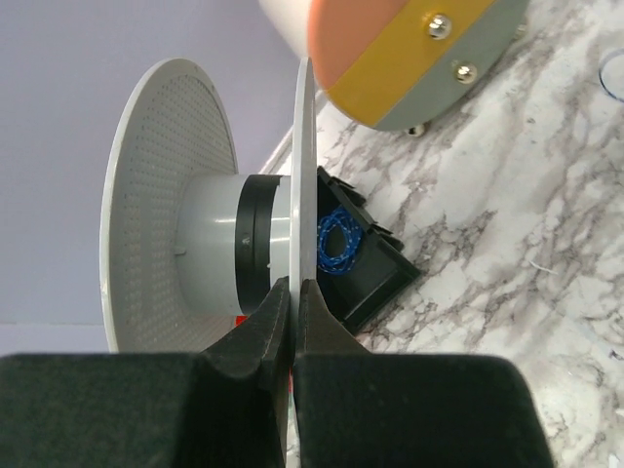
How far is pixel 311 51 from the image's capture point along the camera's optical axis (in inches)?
13.10

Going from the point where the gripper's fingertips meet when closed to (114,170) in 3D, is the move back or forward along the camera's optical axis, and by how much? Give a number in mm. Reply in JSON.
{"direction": "back", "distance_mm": 21}

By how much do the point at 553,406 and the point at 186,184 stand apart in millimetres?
373

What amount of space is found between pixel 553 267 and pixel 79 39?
0.57 m

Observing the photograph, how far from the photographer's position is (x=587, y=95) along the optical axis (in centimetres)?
38.3

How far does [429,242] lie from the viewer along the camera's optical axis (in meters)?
0.46

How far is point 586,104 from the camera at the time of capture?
38.1 centimetres

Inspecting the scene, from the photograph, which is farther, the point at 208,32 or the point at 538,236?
the point at 208,32

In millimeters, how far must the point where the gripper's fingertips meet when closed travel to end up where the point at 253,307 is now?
58

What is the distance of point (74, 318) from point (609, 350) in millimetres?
790

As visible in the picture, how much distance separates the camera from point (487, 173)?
430mm

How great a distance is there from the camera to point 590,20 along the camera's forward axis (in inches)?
15.53

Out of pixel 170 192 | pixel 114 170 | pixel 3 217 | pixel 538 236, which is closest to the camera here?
pixel 114 170

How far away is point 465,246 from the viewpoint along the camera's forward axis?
1.410ft

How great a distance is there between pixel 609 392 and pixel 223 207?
0.36m

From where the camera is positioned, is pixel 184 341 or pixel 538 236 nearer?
pixel 184 341

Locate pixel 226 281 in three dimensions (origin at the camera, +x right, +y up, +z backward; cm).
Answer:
(-4.3, -2.1, -18.8)

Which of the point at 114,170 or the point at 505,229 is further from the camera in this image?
the point at 505,229

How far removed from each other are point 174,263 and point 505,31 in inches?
16.40

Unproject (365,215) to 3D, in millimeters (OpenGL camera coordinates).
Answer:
(59, 27, -453)

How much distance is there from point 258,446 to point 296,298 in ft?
0.20

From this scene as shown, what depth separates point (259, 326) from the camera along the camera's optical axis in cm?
9.5

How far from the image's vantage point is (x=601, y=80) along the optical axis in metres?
0.38

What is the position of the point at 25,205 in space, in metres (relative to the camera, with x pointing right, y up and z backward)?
(-0.399, 0.046, -0.521)

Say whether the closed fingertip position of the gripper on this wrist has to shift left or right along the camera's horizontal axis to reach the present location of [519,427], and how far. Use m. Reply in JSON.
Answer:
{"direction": "right", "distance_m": 0.023}

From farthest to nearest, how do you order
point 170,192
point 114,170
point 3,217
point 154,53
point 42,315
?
1. point 42,315
2. point 3,217
3. point 154,53
4. point 170,192
5. point 114,170

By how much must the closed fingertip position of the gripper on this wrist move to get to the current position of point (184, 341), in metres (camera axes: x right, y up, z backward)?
(-0.057, -0.032, -0.038)
